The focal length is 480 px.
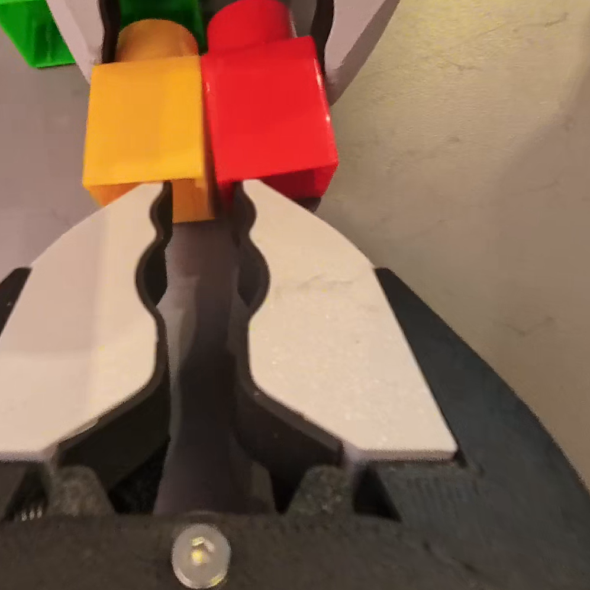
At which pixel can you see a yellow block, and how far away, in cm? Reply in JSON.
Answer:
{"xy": [144, 125], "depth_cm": 11.6}

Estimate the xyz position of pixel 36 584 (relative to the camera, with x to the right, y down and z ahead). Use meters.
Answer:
(-0.026, 0.028, 0.048)

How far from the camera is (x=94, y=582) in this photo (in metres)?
0.05

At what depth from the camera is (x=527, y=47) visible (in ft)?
0.53

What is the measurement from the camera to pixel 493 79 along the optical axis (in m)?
0.16

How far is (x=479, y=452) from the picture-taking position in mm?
72

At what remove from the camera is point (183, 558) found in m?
0.05

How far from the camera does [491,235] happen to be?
0.511 feet

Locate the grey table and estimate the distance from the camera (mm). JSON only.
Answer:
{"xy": [559, 85], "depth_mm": 161}

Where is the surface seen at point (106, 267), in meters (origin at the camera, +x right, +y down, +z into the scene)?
(-0.037, -0.006, 0.088)

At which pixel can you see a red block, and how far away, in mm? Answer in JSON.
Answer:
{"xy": [267, 113], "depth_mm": 121}

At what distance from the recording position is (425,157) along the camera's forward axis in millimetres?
156

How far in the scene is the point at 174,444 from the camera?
143 mm
